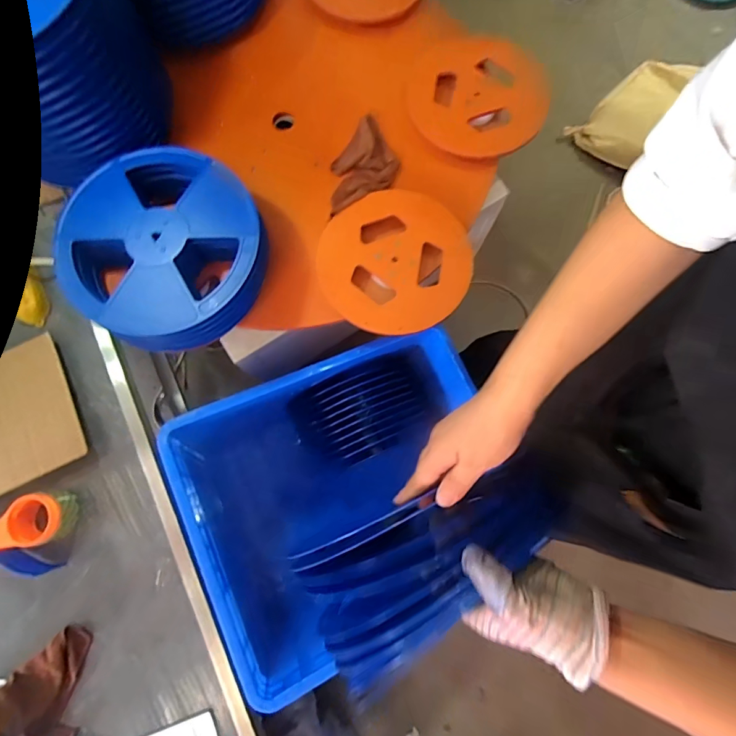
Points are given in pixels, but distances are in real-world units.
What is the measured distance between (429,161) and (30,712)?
1149mm

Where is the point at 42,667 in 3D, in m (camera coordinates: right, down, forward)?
(-0.527, 0.485, 0.685)

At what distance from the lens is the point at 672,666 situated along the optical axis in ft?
0.987

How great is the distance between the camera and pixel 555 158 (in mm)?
1427

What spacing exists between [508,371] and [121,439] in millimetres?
751

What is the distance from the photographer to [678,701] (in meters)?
0.293

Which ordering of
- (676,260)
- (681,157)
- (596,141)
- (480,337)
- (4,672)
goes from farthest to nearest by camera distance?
(596,141), (480,337), (4,672), (676,260), (681,157)

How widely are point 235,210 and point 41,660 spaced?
801 millimetres

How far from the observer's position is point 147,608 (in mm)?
725

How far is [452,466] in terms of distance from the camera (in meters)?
0.359

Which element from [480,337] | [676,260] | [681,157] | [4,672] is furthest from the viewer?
[480,337]

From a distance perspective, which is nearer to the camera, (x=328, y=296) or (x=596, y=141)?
(x=328, y=296)

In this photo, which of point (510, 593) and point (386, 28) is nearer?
point (510, 593)

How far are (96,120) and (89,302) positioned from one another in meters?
0.357

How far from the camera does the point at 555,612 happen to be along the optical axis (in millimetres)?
334

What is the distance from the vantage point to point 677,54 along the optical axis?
1554 millimetres

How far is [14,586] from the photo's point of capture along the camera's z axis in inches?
28.79

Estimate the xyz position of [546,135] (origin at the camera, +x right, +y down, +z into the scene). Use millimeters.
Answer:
(594, -773, 1406)

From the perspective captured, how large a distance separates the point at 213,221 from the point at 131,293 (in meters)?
0.173

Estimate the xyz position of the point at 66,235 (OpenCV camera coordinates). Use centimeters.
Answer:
(-48.6, -21.4, 68.3)

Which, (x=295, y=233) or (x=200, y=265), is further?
(x=295, y=233)

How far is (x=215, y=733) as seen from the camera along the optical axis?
2.222 ft

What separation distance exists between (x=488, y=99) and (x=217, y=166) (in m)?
0.545
